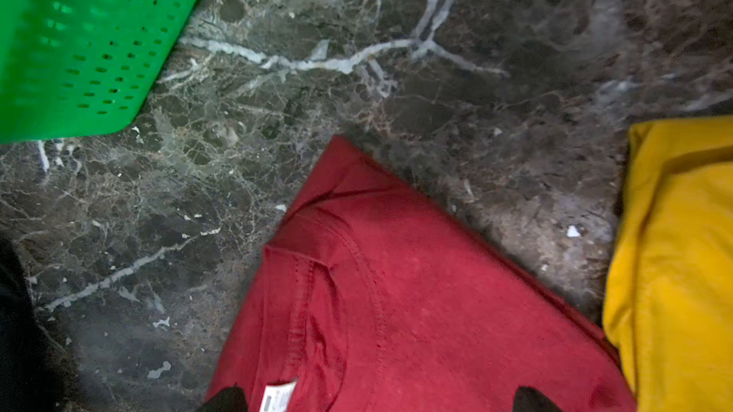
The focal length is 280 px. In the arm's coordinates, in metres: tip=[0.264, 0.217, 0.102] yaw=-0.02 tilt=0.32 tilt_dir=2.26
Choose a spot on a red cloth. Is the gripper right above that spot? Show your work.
Red cloth: at (408, 327)
Going straight down, the gripper lands at: (402, 301)
Error right in the image ≈ 0.004 m
Error up in the image ≈ -0.015 m
Image right, in the arm's axes = (cos(yaw), sin(yaw)) = (cos(-0.02), sin(-0.02)) = (1.000, -0.020)
Image up, in the arm's axes = (-sin(yaw), cos(yaw)) = (0.020, 1.000)
Move = error right × image right + error up × image up = 0.004 × (1.000, -0.020) + (-0.015) × (0.020, 1.000) = (0.004, -0.015) m
Target = tip + move = (0.264, 0.217) + (0.004, -0.015) = (0.268, 0.202) m
Length of the move = √(0.004² + (-0.015)²) = 0.016 m
Lined up (within 0.02 m)? 0.016 < 0.02, so yes
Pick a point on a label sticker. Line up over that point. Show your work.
Label sticker: at (276, 399)
Going straight down, the gripper lands at: (402, 301)
Error right in the image ≈ -0.075 m
Error up in the image ≈ -0.059 m
Image right, in the arm's axes = (cos(yaw), sin(yaw)) = (cos(-0.02), sin(-0.02)) = (1.000, -0.020)
Image up, in the arm's axes = (-sin(yaw), cos(yaw)) = (0.020, 1.000)
Move = error right × image right + error up × image up = -0.075 × (1.000, -0.020) + (-0.059) × (0.020, 1.000) = (-0.076, -0.057) m
Target = tip + move = (0.264, 0.217) + (-0.076, -0.057) = (0.188, 0.160) m
Length of the move = √((-0.076)² + (-0.057)²) = 0.095 m
Lined up already (within 0.02 m)? 0.095 ≥ 0.02, so no
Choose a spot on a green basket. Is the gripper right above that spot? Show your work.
Green basket: at (79, 46)
Going straight down, the gripper lands at: (402, 301)
Error right in the image ≈ -0.145 m
Error up in the image ≈ 0.123 m
Image right, in the arm's axes = (cos(yaw), sin(yaw)) = (cos(-0.02), sin(-0.02)) = (1.000, -0.020)
Image up, in the arm's axes = (-sin(yaw), cos(yaw)) = (0.020, 1.000)
Move = error right × image right + error up × image up = -0.145 × (1.000, -0.020) + 0.123 × (0.020, 1.000) = (-0.143, 0.126) m
Target = tip + move = (0.264, 0.217) + (-0.143, 0.126) = (0.121, 0.343) m
Length of the move = √((-0.143)² + 0.126²) = 0.191 m
Lined up (within 0.02 m)? 0.191 ≥ 0.02, so no
